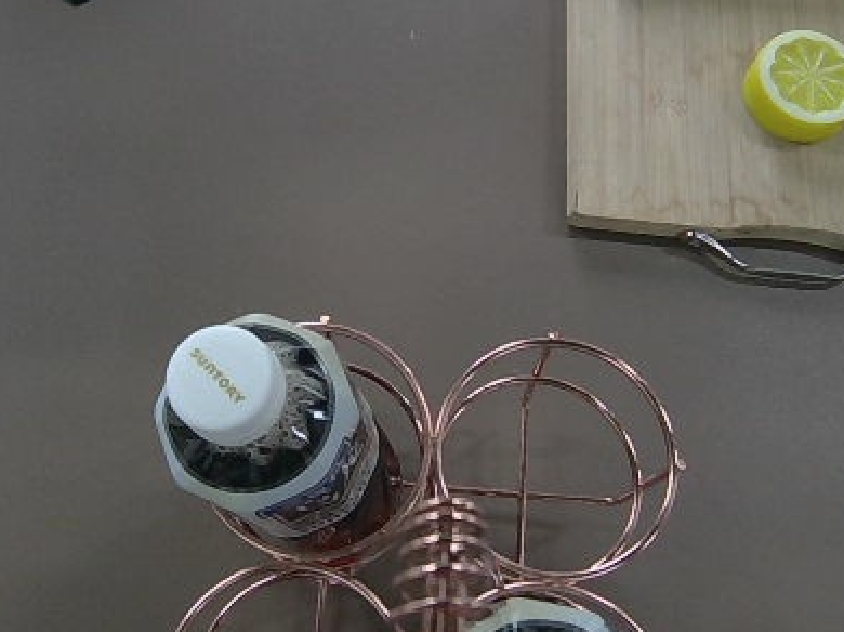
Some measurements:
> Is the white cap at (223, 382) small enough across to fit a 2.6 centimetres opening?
no
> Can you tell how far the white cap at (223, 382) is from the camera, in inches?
It's roughly 11.6 inches from the lens.
